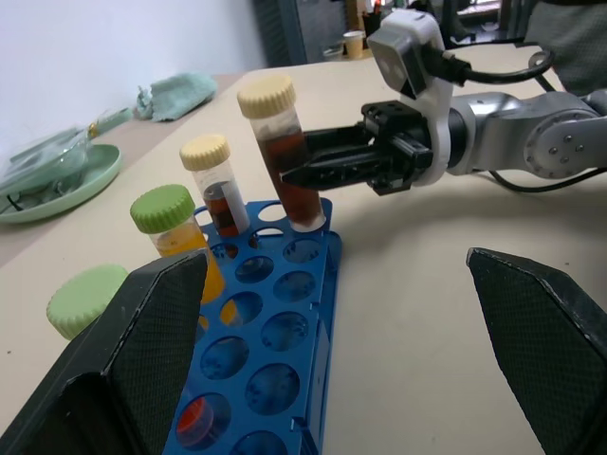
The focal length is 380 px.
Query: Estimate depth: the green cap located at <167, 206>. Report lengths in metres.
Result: I'd say 0.199 m.
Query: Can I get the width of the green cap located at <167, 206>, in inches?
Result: About 1.3 in, judging by the image.
